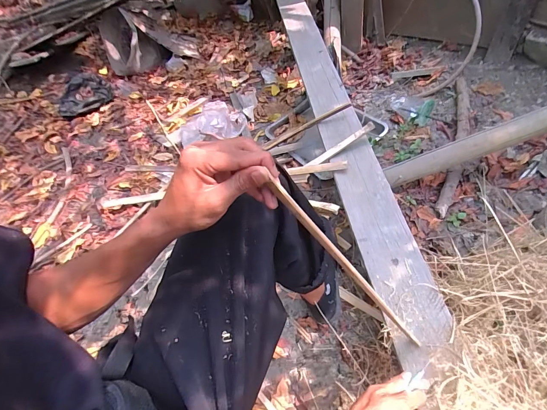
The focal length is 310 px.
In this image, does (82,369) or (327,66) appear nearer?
(82,369)

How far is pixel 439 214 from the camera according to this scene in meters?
0.83

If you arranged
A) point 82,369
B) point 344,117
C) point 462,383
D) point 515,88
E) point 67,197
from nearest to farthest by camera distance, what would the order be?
1. point 82,369
2. point 462,383
3. point 344,117
4. point 515,88
5. point 67,197

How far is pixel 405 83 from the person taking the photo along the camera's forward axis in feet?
3.86

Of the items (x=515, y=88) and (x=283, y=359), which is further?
(x=515, y=88)

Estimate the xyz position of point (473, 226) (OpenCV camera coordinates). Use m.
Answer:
(0.536, 0.056, 0.792)

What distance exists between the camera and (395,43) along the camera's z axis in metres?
1.37

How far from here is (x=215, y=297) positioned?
36.2 centimetres

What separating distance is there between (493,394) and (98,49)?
278.6 centimetres

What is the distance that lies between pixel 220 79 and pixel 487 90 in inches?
48.39

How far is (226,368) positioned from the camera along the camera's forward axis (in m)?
0.35

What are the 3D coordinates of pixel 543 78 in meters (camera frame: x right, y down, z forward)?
(0.908, -0.427, 0.976)

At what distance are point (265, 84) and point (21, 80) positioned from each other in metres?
1.43

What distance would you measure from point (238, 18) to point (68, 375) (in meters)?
2.42

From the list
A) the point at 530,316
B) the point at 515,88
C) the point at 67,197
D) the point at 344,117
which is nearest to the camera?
the point at 530,316

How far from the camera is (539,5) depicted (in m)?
0.92

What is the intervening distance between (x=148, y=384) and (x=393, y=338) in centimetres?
38.2

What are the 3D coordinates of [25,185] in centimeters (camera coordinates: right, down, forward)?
(-98.2, -8.0, 133.2)

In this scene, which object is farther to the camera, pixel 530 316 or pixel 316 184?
pixel 316 184

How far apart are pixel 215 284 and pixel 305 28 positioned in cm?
122.8

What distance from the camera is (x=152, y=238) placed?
31.3 centimetres

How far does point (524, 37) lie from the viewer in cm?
99.7

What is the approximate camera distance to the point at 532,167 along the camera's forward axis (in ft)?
2.75
